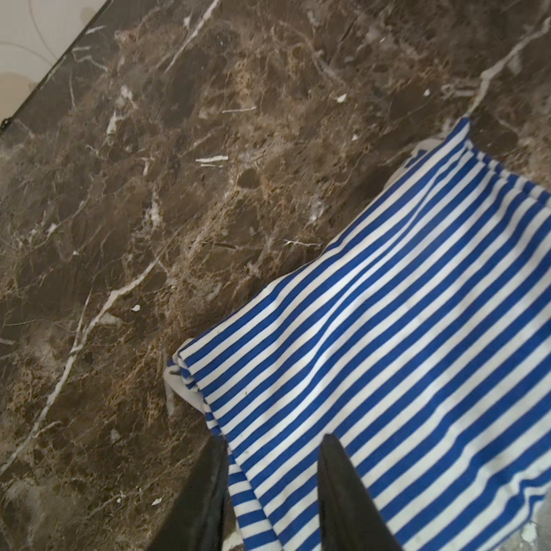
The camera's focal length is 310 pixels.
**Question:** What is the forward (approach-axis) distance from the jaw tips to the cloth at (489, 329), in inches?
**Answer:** 2.5 in

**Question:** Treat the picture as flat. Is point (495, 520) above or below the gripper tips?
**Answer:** below

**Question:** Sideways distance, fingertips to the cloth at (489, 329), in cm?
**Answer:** 10.9 cm right

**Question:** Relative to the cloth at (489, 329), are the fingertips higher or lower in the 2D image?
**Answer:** lower

